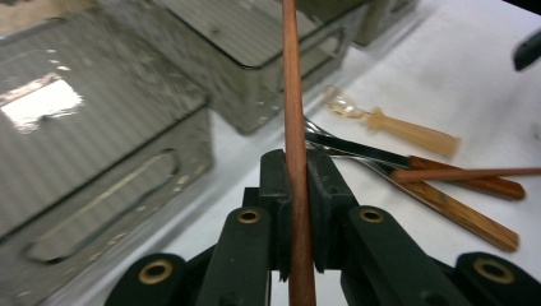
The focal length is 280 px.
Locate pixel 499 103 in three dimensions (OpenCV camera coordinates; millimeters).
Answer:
(251, -54, 301)

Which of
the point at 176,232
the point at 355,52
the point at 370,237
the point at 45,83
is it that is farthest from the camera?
the point at 355,52

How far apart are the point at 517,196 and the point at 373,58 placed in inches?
7.63

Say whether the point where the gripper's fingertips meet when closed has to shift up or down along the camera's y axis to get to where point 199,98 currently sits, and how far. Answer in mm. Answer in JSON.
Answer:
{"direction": "up", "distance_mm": 42}

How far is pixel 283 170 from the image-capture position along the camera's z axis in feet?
0.309

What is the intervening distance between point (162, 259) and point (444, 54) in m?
0.396

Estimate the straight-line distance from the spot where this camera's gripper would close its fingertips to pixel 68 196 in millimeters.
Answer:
101

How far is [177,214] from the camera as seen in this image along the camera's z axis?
200mm

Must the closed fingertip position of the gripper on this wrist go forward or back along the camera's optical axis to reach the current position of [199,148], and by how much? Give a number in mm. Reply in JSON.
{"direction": "forward", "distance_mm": 74}

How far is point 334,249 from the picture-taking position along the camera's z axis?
77mm

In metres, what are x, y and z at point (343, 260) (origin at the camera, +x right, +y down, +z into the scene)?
(0.020, 0.029, 0.075)

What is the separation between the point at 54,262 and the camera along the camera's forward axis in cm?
14.3

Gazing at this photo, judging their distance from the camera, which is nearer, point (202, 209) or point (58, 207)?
point (58, 207)

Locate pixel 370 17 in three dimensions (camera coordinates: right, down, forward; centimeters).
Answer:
(10.9, -14.8, 29.9)

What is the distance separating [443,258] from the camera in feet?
0.665

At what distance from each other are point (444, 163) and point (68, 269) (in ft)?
0.967

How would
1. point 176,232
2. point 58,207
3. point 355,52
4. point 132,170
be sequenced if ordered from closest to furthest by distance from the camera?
point 58,207
point 132,170
point 176,232
point 355,52

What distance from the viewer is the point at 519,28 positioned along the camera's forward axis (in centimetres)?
38.1

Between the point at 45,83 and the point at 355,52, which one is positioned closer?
the point at 45,83

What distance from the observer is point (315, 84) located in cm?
27.9

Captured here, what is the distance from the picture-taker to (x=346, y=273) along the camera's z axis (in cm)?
7.4

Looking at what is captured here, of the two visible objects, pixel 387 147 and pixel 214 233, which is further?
pixel 387 147

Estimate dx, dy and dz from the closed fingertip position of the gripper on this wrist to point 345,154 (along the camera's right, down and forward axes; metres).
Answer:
(0.054, -0.006, 0.124)

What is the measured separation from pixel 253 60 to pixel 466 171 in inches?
8.80

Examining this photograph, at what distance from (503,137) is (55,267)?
378 millimetres

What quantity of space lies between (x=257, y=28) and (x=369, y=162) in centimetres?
20.5

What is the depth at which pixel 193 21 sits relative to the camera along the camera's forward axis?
31.8cm
